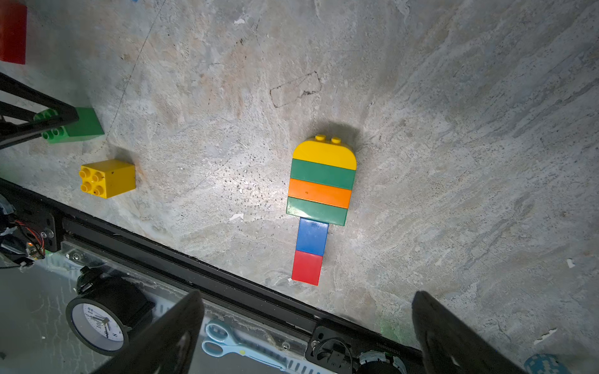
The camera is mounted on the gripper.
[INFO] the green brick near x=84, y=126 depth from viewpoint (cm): 25.6
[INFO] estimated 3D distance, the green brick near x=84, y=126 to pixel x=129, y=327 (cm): 26.1
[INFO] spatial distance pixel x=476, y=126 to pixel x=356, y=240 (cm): 16.5
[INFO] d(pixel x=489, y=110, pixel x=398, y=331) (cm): 26.8
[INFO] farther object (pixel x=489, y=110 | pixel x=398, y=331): pixel x=398, y=331
